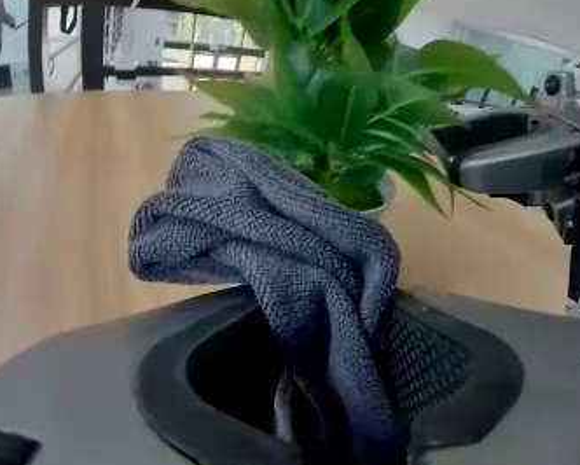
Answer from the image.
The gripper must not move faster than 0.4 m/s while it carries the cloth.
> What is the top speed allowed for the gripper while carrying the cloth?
0.4 m/s
> How much distance separates the camera from the dark grey cloth at (292, 252) in metres?
0.090 m
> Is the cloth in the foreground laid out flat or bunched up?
bunched up
> Under 2 m from the camera, the spot at pixel (484, 48)? Write 1 for yes and 0 for no.
0
> what is distance between the dark grey cloth at (292, 252) and the spot at pixel (282, 245)
(Unit: metres)
0.004 m
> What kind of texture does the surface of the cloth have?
ribbed, woven texture
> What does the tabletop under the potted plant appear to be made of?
wood
